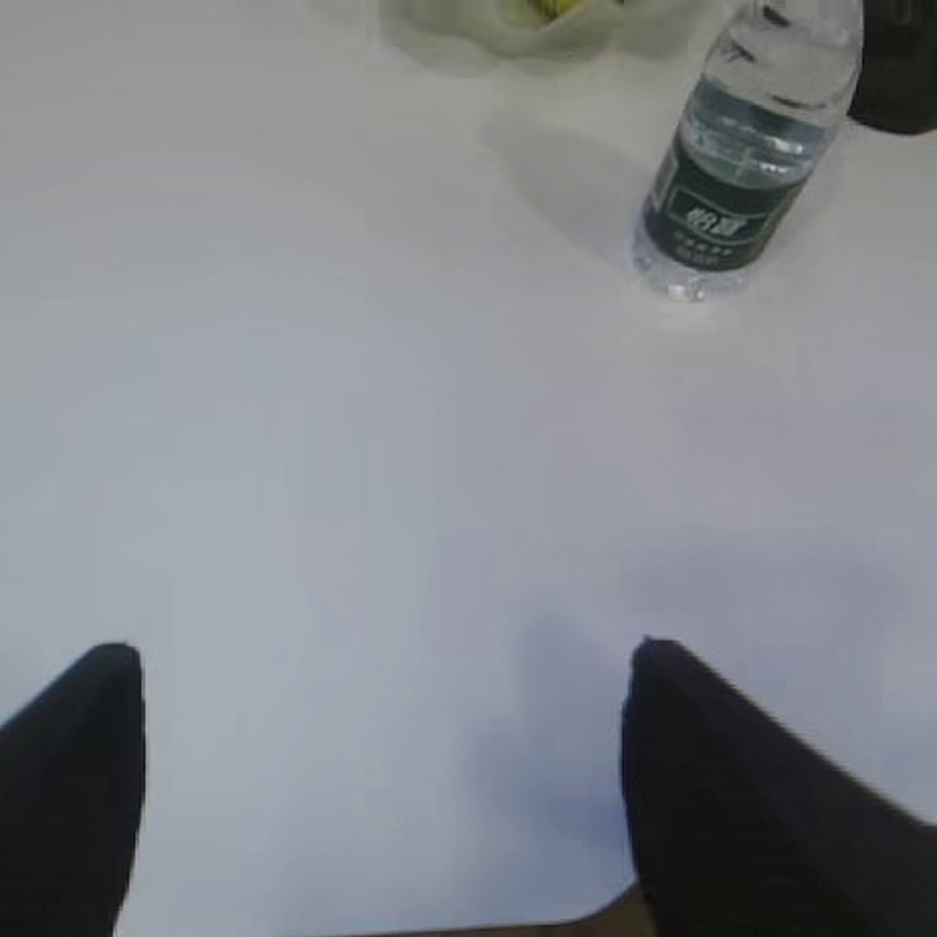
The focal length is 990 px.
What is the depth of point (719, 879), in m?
0.093
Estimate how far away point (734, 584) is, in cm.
40.7
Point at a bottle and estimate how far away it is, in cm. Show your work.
Location: (766, 106)
Opposite edges: (685, 113), (810, 169)
Size in the image = sqrt((810 - 685)^2 + (169 - 113)^2) = 137 px
True size ≈ 5.4 cm
Distance = focal length * true size / size in the image = 990 * 5.4 / 137 = 39.0 cm
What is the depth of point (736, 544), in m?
0.415
